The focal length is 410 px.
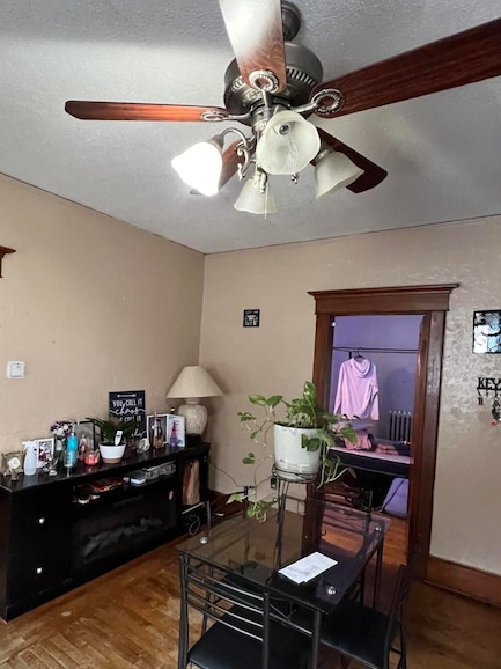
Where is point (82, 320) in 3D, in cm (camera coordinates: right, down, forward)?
(-121, -9, 283)

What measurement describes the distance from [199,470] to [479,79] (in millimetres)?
3174

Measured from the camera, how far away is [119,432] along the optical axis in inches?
111

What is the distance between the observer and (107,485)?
8.41ft

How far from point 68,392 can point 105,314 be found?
652mm

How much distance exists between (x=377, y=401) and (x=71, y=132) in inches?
168

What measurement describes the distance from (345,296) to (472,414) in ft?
3.93

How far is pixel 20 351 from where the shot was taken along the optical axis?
2.43 m

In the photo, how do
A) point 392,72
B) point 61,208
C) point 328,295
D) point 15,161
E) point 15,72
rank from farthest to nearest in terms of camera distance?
1. point 328,295
2. point 61,208
3. point 15,161
4. point 15,72
5. point 392,72

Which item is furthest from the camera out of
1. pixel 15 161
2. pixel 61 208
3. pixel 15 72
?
pixel 61 208

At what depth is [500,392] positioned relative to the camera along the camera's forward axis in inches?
108

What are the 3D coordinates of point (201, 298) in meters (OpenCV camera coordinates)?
(-0.49, -0.33, 3.97)

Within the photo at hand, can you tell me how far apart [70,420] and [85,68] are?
2.10 m

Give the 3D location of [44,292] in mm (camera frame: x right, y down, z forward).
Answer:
(-1359, -266, 2576)

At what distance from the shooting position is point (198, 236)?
11.2 feet

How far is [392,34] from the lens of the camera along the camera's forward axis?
52.5 inches

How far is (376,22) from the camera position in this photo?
1.29 metres

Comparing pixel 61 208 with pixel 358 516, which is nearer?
pixel 358 516

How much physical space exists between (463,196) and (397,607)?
2170mm

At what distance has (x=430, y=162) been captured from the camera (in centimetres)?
212

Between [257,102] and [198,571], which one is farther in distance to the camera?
[198,571]

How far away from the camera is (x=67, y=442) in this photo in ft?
8.38
